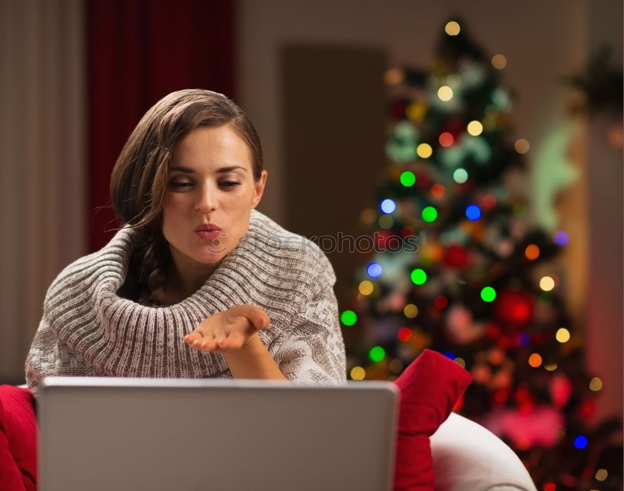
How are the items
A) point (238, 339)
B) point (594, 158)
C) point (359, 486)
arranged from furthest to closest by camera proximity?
point (594, 158) → point (238, 339) → point (359, 486)

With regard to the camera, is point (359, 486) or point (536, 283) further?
point (536, 283)

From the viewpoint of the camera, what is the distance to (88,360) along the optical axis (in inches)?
61.6

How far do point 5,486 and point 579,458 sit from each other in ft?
7.83

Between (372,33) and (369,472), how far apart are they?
3051 millimetres

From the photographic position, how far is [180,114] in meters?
1.48

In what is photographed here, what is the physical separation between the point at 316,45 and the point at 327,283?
7.09 ft

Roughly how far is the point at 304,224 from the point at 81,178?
1.00m

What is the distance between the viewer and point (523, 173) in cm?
368

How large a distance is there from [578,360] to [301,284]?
79.7 inches

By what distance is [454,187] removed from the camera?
10.2ft

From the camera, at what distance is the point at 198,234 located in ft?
4.86

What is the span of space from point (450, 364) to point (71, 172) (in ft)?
7.52

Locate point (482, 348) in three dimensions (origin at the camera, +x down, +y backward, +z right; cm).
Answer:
(42, -310, 69)

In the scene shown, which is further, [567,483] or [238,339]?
[567,483]

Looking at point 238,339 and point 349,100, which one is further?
point 349,100

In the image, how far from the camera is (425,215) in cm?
305

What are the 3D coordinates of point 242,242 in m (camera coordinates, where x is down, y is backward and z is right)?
(-0.01, -1.59, -0.14)

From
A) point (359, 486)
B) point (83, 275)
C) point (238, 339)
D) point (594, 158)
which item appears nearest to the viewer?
point (359, 486)

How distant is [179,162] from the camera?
146 centimetres

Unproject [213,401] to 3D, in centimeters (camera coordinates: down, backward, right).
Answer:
(18, -87, -11)

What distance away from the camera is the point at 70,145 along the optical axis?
3287mm

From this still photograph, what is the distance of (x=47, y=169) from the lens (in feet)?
10.6
